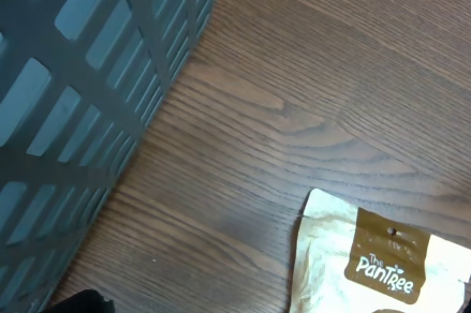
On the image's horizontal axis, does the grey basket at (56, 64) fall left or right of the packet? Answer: left
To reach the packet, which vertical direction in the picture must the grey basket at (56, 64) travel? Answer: down
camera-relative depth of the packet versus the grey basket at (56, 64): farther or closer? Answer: farther
